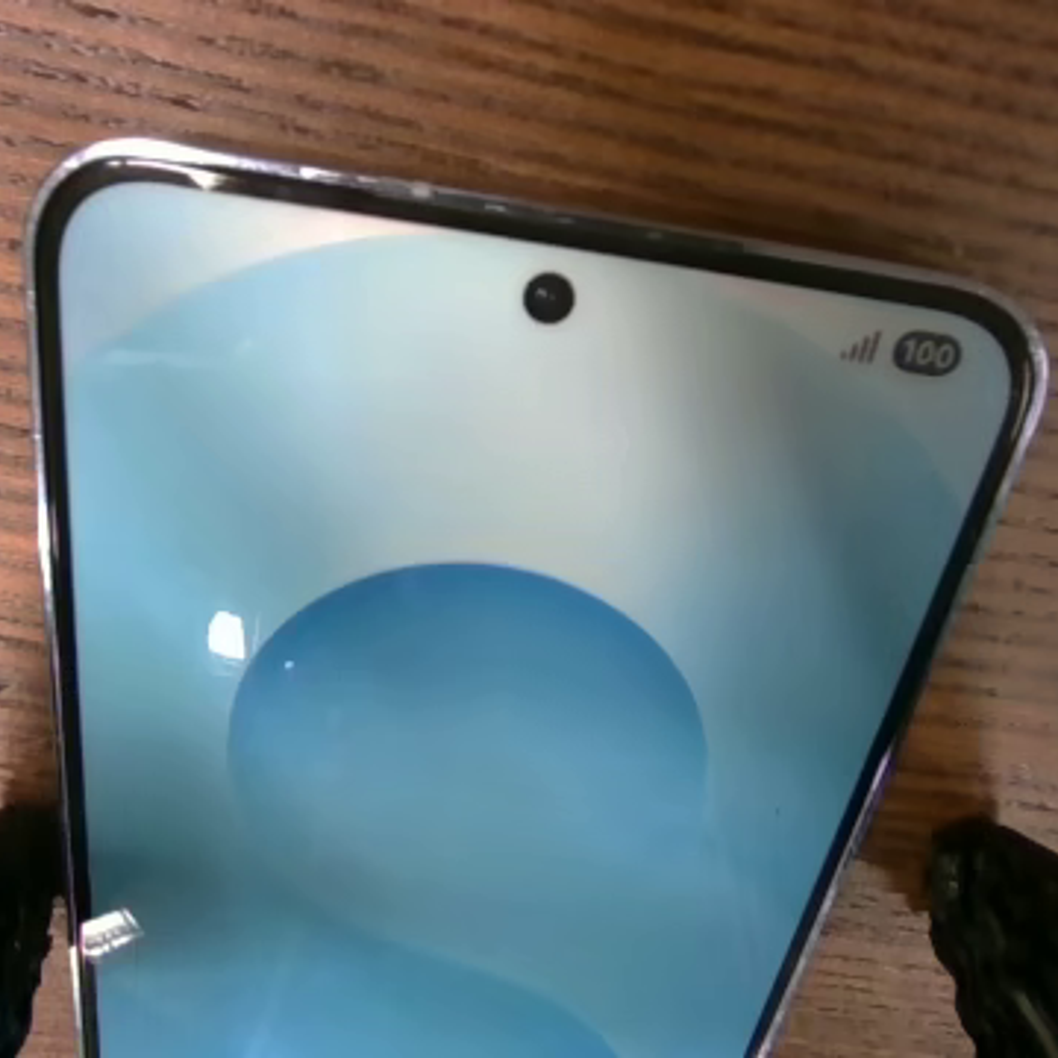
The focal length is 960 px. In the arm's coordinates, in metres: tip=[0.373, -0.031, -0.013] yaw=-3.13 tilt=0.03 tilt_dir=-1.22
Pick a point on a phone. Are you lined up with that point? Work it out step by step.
Phone: at (524, 480)
Spot straight below the gripper: (500, 868)
Offset right in the image ≈ 0.002 m
Offset up in the image ≈ 0.044 m
Image right, in the arm's axes = (cos(yaw), sin(yaw)) = (cos(-3.13), sin(-3.13)) = (-1.000, -0.012)
Image up, in the arm's axes = (-sin(yaw), cos(yaw)) = (0.012, -1.000)
Move = offset right × image right + offset up × image up = 0.002 × (-1.000, -0.012) + 0.044 × (0.012, -1.000) = (-0.001, -0.044) m
New position = tip + move = (0.373, -0.031) + (-0.001, -0.044) = (0.372, -0.075) m
Distance to move = √((-0.001)² + (-0.044)²) = 0.044 m
Lined up (within 0.02 m)? 0.044 ≥ 0.02, so no
